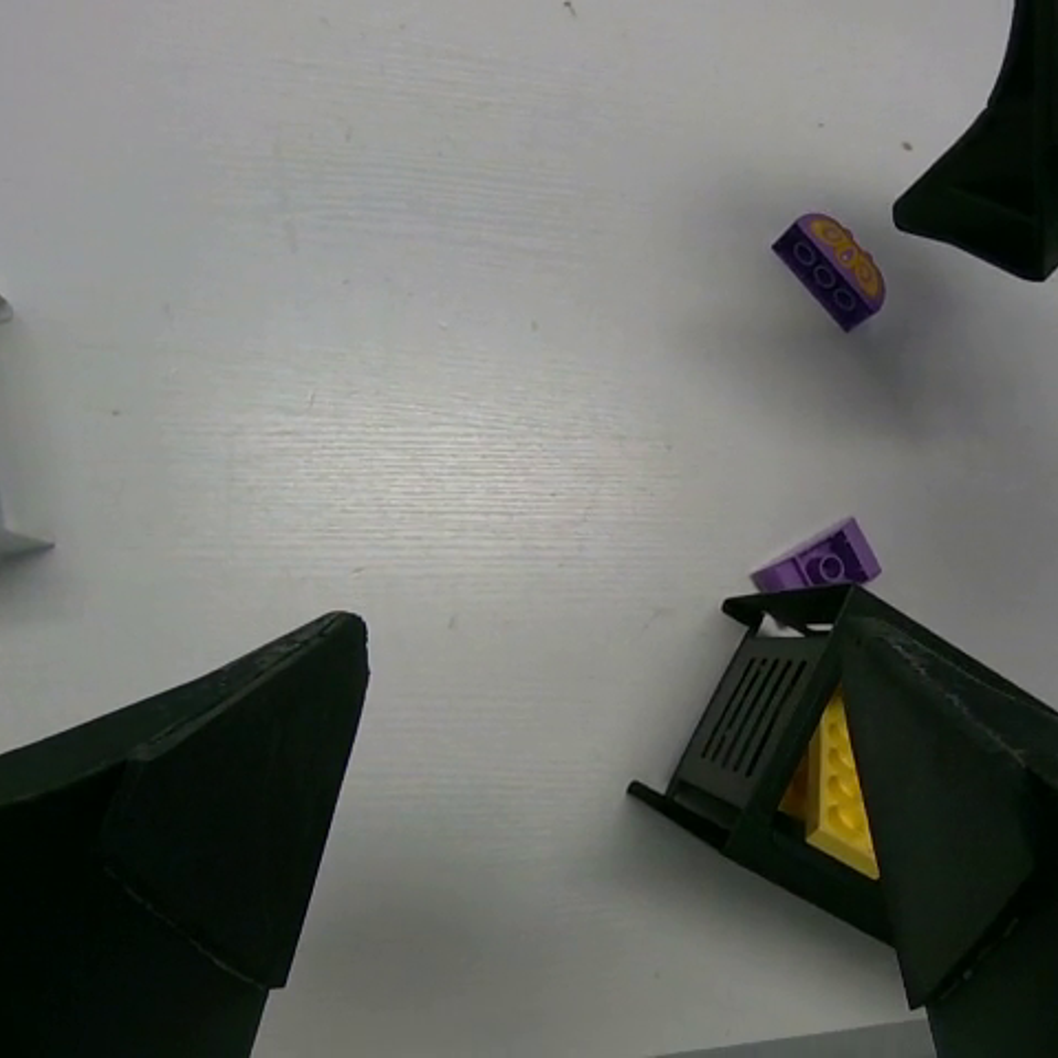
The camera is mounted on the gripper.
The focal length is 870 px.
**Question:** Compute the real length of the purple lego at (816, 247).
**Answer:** About 6.0 cm, I think.

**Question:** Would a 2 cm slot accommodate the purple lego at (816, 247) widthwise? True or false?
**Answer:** False

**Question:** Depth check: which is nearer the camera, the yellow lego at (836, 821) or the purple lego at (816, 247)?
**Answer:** Looks like the yellow lego.

